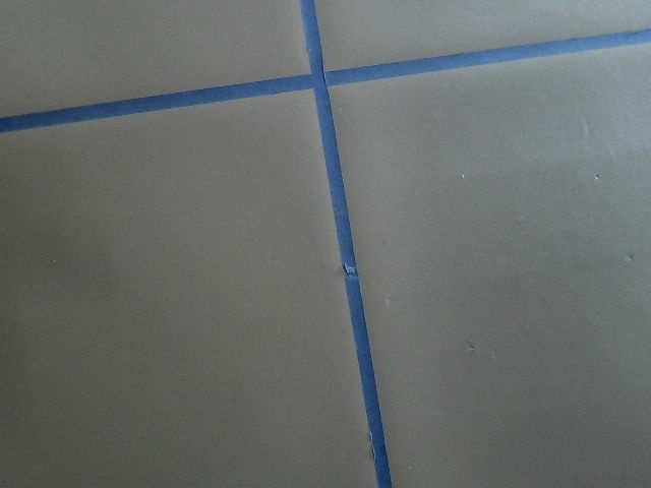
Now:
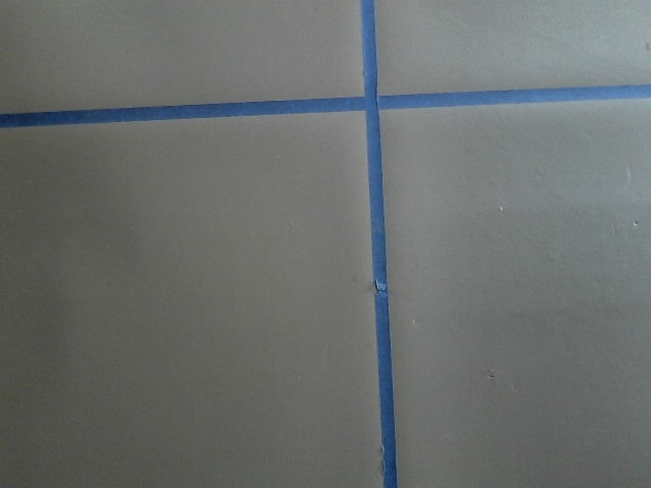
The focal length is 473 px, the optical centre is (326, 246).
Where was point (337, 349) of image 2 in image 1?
[312, 339]
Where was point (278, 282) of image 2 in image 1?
[242, 277]
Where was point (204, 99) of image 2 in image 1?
[141, 92]
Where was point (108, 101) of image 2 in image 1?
[35, 104]
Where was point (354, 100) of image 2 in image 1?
[300, 78]
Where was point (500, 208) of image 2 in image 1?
[462, 176]
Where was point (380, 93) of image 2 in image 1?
[327, 68]
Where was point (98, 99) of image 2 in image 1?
[23, 103]
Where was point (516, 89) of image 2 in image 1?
[465, 52]
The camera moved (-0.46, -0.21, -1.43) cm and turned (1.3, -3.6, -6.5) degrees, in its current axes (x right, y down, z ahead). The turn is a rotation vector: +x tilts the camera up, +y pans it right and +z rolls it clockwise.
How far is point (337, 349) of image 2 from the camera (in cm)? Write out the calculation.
In image 1: (312, 339)
Lens distortion: small
With the camera's turn undone = (312, 339) rotated by (-1.3, 3.6, 6.5) degrees = (331, 350)
Shift in x = 331 - 337 = -6 px, too small to triangulate
Depth ≈ 34.6 cm
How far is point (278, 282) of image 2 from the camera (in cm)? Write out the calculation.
In image 1: (242, 277)
Lens distortion: small
With the camera's turn undone = (242, 277) rotated by (-1.3, 3.6, 6.5) degrees = (269, 279)
Shift in x = 269 - 278 = -9 px, too small to triangulate
Depth ≈ 34.5 cm
